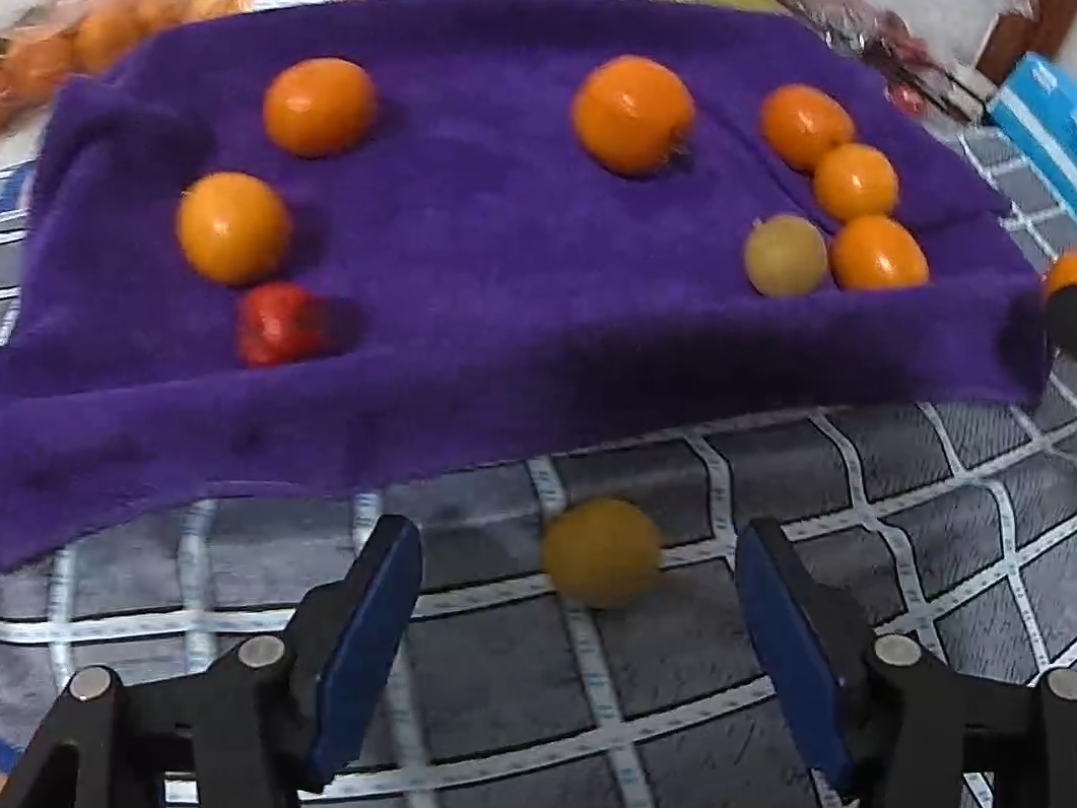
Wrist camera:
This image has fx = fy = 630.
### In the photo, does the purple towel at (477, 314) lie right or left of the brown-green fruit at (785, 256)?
left

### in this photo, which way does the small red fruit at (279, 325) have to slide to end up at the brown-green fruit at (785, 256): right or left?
right

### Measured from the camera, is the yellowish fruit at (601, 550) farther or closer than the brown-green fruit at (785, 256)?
closer

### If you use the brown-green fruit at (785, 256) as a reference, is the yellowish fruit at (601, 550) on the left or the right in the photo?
left

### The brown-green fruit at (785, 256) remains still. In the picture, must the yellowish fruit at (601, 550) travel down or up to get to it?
up

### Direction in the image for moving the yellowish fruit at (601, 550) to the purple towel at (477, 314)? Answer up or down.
up

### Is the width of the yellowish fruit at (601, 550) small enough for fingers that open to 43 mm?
yes

